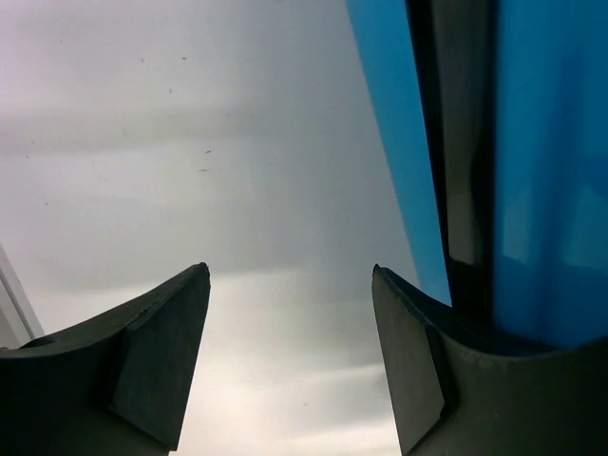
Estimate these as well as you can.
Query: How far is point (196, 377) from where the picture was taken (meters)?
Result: roughly 0.276 m
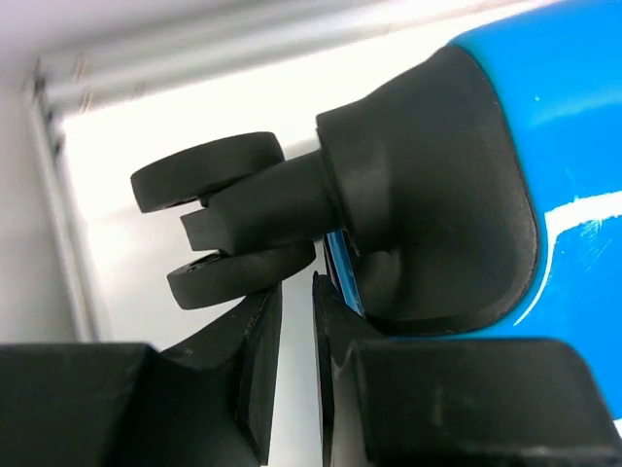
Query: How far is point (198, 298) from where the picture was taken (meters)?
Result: roughly 0.120 m
